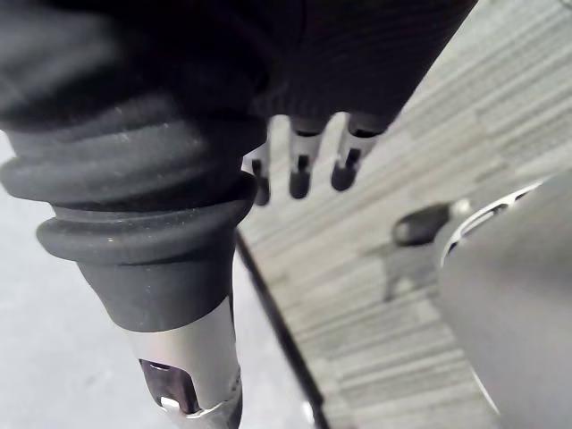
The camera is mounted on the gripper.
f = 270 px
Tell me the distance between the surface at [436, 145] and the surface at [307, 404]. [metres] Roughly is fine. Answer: about 0.65 metres
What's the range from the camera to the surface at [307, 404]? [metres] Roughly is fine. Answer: about 0.65 metres
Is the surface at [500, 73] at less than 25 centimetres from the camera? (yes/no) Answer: no
